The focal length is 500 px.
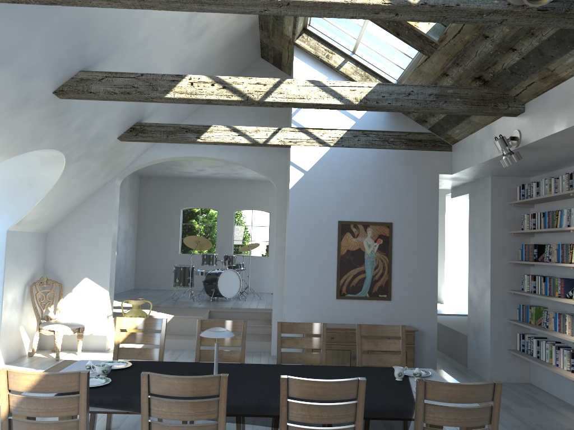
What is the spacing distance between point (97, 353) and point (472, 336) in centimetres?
561

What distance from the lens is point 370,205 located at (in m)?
6.73

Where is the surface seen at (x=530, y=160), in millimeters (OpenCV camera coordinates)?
(2754, -612, 5621)

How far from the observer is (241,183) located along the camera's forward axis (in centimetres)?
1315

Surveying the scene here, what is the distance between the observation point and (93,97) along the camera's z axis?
482cm

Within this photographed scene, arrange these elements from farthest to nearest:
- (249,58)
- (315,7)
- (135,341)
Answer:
(249,58), (135,341), (315,7)

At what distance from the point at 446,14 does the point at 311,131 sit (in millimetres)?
3920

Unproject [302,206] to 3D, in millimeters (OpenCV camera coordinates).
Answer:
(208, -117, 6703)

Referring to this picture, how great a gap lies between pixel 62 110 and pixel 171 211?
26.3ft

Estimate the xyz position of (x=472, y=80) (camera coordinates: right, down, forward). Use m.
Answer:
(1.87, -1.36, 5.02)

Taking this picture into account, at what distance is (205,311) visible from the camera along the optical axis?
364 inches

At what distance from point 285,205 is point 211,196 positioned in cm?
552

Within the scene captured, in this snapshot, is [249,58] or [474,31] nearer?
[474,31]

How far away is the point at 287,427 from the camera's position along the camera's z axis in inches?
107

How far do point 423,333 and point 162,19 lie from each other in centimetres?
497

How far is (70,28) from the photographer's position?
415 cm

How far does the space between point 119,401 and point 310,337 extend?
6.66ft

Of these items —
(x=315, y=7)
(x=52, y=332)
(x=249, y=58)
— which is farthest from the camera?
(x=249, y=58)

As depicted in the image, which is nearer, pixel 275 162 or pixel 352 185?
pixel 352 185

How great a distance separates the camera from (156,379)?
104 inches

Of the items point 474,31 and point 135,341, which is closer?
point 474,31

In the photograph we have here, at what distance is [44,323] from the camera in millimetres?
7222

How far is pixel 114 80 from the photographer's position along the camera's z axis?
4.75 m
